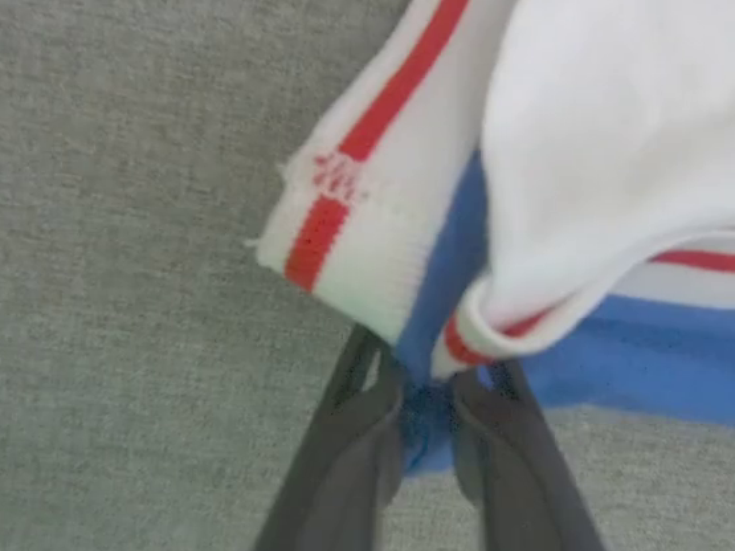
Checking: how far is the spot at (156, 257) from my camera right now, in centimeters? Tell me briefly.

The distance between the lens and the spot at (156, 257) is 13.0 cm.

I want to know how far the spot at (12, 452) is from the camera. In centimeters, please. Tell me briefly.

The camera is separated from the spot at (12, 452) by 13.5 cm.

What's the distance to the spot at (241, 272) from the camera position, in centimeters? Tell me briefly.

The depth of the spot at (241, 272) is 13.3 cm.

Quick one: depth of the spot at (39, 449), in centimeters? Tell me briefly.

The spot at (39, 449) lies at roughly 13.6 cm from the camera.

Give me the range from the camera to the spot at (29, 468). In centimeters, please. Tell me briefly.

The spot at (29, 468) has a depth from the camera of 13.6 cm.

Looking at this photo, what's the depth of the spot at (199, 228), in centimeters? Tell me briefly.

The camera is separated from the spot at (199, 228) by 13.0 cm.

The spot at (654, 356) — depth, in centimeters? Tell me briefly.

In this image, the depth of the spot at (654, 356) is roughly 14.0 cm.

